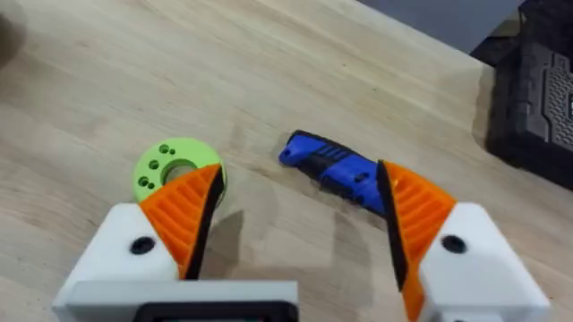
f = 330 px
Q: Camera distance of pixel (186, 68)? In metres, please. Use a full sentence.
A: The distance from the camera to pixel (186, 68) is 0.398 m.
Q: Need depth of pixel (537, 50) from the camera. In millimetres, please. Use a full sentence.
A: Along the camera's viewing axis, pixel (537, 50) is 445 mm out.
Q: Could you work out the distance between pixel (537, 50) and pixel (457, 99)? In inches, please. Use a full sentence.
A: Taking depth into account, pixel (537, 50) and pixel (457, 99) are 4.7 in apart.
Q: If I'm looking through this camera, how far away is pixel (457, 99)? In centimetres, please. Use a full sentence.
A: Seen from the camera, pixel (457, 99) lies at a depth of 46.6 cm.
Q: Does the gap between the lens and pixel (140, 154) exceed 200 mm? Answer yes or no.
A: Yes.
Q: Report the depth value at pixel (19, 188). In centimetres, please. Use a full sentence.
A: The distance from the camera to pixel (19, 188) is 31.4 cm.
